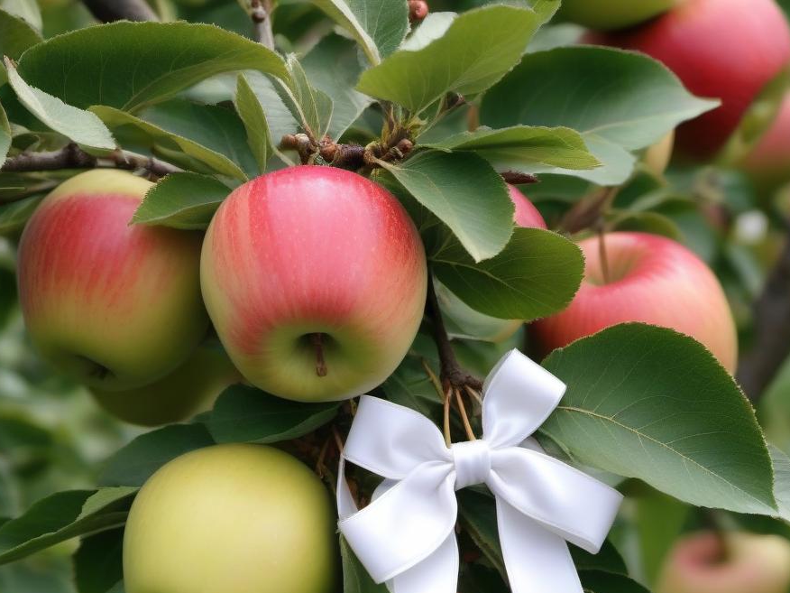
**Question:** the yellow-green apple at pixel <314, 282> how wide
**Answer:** 0.076 meters

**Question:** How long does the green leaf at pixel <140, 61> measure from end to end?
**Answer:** 0.086 meters

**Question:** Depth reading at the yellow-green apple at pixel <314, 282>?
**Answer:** 0.596 meters

